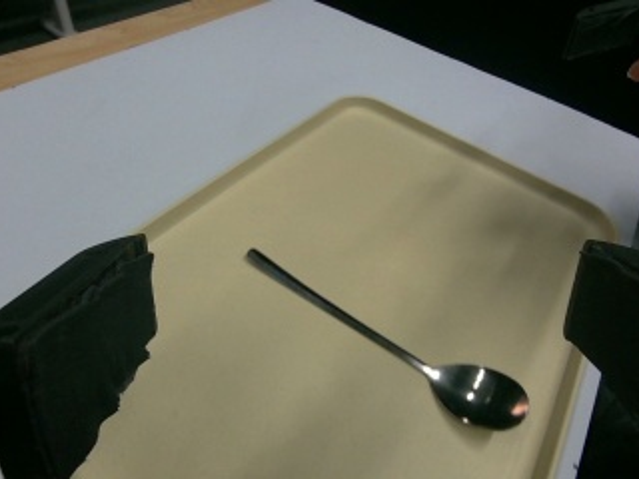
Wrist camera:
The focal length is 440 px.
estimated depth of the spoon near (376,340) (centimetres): 25.8
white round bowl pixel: not found
